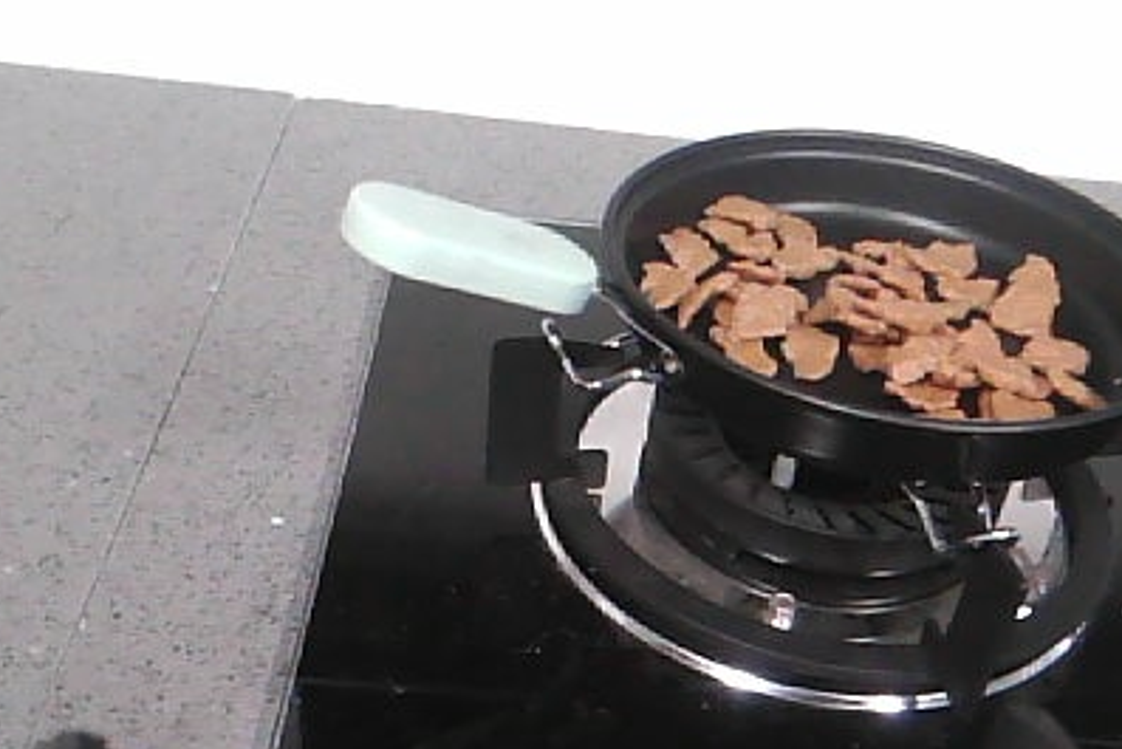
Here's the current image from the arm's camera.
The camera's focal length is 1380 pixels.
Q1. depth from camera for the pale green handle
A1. About 0.310 m.

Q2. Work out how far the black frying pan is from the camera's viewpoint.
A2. About 0.453 m.

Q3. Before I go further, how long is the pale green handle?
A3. About 0.062 m.

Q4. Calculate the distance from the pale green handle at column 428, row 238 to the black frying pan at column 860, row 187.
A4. About 0.195 m.

